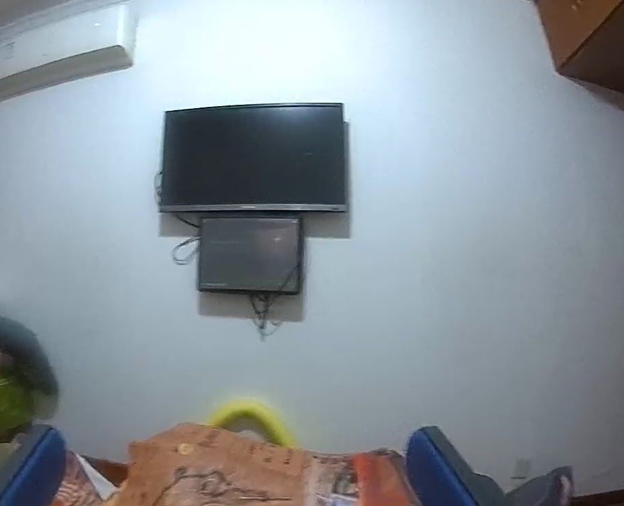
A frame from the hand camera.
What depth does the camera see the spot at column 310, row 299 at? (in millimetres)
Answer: 1623 millimetres
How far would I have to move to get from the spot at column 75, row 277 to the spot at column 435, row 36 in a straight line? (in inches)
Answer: 76.9 inches
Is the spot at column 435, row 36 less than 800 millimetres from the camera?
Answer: no
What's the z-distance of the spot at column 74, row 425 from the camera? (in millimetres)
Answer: 1589 millimetres
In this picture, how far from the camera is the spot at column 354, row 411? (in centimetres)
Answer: 158.3 centimetres
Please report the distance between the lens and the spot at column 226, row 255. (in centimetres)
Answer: 156.8 centimetres
